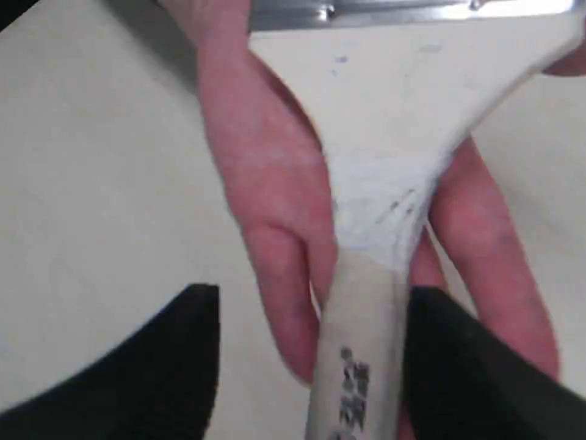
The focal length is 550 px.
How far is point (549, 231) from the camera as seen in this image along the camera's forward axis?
0.876 ft

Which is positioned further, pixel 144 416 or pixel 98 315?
pixel 98 315

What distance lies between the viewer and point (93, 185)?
33.0 centimetres

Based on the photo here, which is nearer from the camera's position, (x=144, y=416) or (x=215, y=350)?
(x=144, y=416)

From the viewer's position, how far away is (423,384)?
0.343 ft

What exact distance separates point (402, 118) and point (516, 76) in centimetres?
2.5

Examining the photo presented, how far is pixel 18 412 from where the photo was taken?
68 millimetres

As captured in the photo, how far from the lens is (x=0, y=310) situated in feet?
1.04

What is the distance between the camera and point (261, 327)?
280 millimetres

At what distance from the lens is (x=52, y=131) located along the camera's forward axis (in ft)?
1.16

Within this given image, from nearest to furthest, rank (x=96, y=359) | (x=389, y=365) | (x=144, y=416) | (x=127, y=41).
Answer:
(x=144, y=416)
(x=389, y=365)
(x=96, y=359)
(x=127, y=41)

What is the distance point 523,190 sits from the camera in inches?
10.91

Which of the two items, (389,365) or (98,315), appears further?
(98,315)

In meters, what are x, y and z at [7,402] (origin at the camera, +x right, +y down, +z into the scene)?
(-0.153, 0.098, 0.299)

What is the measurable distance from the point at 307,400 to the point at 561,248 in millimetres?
142

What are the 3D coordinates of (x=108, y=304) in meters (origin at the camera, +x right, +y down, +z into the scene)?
(-0.100, 0.046, 0.301)

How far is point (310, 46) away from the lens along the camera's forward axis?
0.13m

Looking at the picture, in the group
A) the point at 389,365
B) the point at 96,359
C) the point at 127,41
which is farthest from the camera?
the point at 127,41

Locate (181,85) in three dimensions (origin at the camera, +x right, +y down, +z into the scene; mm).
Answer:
(-68, -82, 336)

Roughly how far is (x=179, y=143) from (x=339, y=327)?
229 mm

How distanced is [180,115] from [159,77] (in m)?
0.03

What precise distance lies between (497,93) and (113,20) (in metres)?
0.32

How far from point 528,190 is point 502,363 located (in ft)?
0.70
